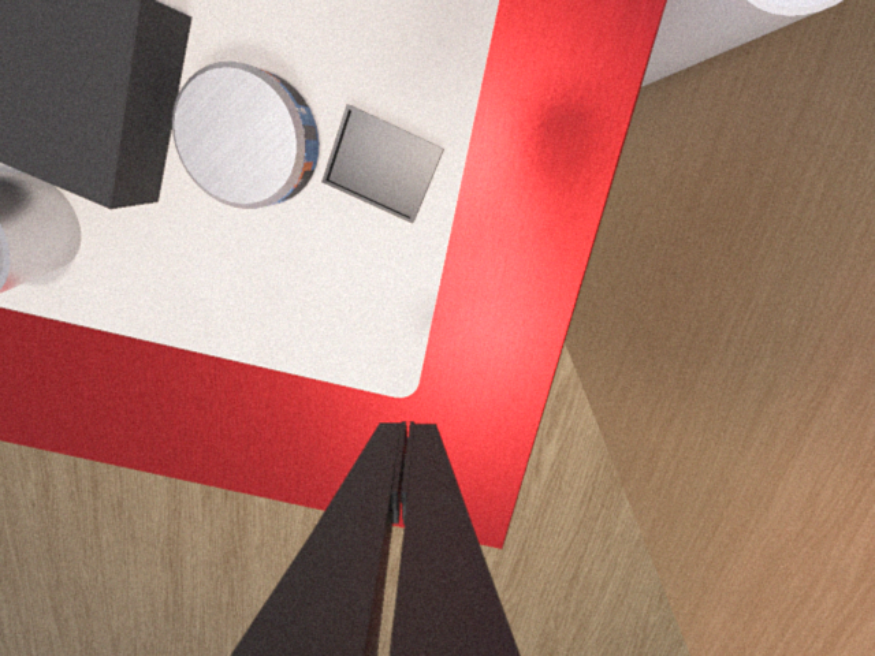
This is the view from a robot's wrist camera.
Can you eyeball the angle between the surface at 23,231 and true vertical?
6 deg
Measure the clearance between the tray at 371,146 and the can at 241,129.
0.008 metres
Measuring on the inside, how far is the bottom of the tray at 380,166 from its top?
0.008 metres
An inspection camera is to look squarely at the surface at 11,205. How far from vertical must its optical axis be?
84 deg
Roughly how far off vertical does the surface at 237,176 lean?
90 deg
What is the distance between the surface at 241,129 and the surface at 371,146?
0.080 metres
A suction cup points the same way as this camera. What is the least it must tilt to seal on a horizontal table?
21 deg
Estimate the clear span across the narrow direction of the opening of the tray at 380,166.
0.047 metres
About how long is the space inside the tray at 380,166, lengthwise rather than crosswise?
0.062 metres
